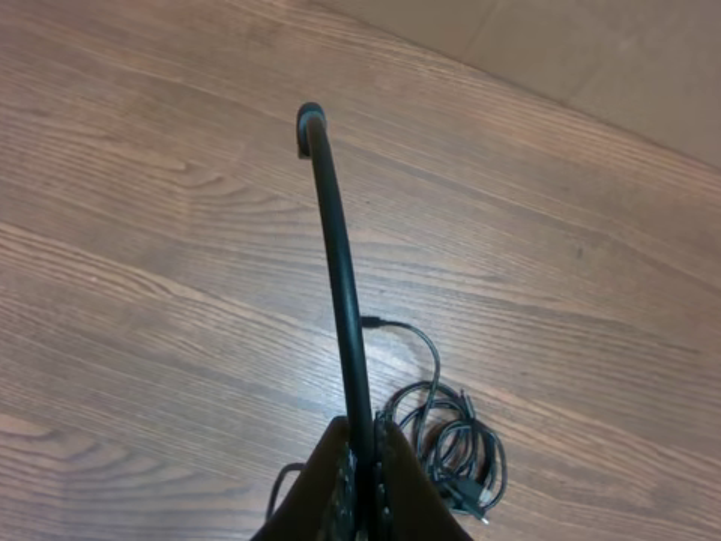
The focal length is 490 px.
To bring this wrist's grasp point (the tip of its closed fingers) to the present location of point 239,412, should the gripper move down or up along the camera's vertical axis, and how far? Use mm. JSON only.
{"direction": "down", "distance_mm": 103}

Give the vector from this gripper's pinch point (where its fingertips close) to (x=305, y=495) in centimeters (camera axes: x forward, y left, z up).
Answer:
(-3.1, 0.8, 0.4)

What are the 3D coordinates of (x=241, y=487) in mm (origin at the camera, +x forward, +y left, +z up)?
(458, 111, -203)

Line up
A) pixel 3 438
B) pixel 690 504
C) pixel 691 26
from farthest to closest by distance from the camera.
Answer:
pixel 690 504 → pixel 691 26 → pixel 3 438

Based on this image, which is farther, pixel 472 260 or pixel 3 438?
pixel 472 260

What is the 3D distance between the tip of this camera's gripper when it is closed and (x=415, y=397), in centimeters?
42.5

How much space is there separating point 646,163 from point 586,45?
0.621ft

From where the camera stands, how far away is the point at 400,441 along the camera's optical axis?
3.22 inches

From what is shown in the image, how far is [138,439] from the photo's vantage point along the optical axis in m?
0.452

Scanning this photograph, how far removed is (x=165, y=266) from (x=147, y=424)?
0.497 feet

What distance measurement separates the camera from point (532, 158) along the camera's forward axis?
0.599 metres

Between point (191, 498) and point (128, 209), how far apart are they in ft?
0.941

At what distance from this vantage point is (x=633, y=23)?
49.7cm

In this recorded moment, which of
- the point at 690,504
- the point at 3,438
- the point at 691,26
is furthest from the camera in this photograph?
the point at 690,504

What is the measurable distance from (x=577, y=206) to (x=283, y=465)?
450 millimetres

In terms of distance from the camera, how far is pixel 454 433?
1.650ft

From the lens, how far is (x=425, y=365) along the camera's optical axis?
20.25 inches

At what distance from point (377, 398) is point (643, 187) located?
439 mm

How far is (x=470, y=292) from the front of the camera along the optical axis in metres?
0.543

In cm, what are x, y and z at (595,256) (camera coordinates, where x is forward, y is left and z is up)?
(58.2, -28.5, 1.7)

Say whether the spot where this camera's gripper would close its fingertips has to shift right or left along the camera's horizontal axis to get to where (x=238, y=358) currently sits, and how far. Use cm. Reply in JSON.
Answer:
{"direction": "left", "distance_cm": 12.1}

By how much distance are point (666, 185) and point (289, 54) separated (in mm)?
507

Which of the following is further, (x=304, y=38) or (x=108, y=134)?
(x=304, y=38)

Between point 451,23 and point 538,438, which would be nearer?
point 538,438

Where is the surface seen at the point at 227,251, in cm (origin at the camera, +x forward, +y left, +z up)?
(50.7, 13.7, 1.9)

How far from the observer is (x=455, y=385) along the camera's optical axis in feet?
1.690

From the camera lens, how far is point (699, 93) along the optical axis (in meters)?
0.551
